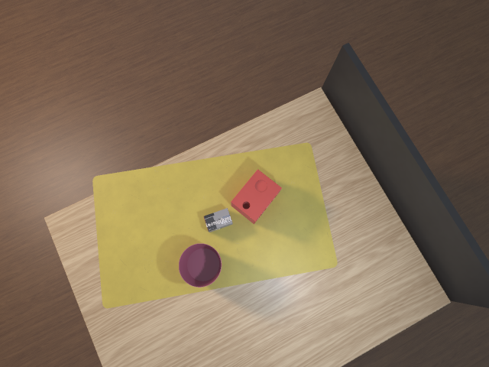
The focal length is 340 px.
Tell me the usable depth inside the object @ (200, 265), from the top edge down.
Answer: 0.089 metres
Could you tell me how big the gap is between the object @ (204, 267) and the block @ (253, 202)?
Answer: 0.126 metres
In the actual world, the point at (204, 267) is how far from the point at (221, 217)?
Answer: 0.150 metres
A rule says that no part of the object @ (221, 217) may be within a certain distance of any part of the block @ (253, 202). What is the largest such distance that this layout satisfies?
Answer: 0.015 metres
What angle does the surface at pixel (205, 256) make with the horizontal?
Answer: 0 degrees
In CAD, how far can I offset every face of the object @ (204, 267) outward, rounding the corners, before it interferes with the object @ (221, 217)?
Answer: 0.039 metres
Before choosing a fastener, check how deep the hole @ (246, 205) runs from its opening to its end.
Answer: 0.033 metres
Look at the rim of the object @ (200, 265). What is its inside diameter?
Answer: 0.110 metres
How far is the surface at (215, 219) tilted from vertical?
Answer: 90 degrees
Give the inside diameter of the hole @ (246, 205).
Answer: 0.021 metres
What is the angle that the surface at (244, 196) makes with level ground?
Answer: 0 degrees
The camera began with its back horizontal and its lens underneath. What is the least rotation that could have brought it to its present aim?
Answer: 13 degrees
